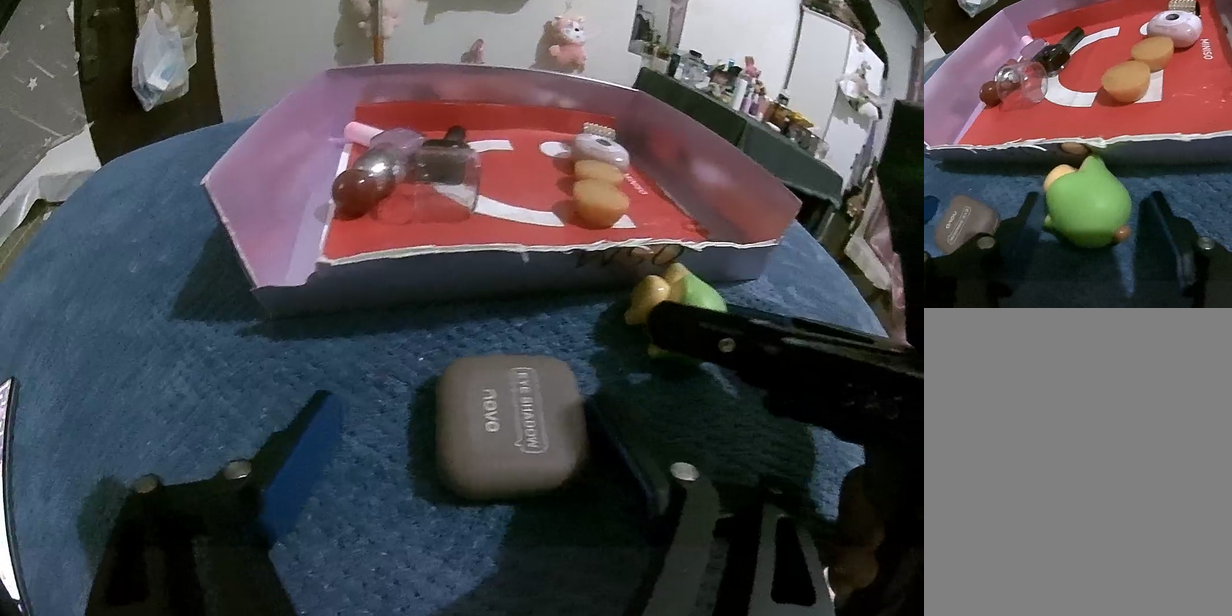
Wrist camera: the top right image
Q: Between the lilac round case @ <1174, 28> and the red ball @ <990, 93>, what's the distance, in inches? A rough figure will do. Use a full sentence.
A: Measured point to point, the lilac round case @ <1174, 28> and the red ball @ <990, 93> are 8 in apart.
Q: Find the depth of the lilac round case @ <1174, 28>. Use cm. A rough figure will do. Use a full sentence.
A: From the viewpoint of this photo, the lilac round case @ <1174, 28> is 19 cm away.
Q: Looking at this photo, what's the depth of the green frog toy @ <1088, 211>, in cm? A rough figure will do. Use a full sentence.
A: The green frog toy @ <1088, 211> lies at roughly 10 cm from the camera.
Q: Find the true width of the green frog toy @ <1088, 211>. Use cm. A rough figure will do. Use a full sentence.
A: To fit around the green frog toy @ <1088, 211>, the fingers should spread 4 cm.
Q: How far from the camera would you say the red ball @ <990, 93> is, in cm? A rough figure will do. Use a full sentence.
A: The distance between the lens and the red ball @ <990, 93> is 24 cm.
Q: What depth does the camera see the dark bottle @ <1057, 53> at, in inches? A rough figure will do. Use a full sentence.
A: The dark bottle @ <1057, 53> appears at a camera distance of 9 in.
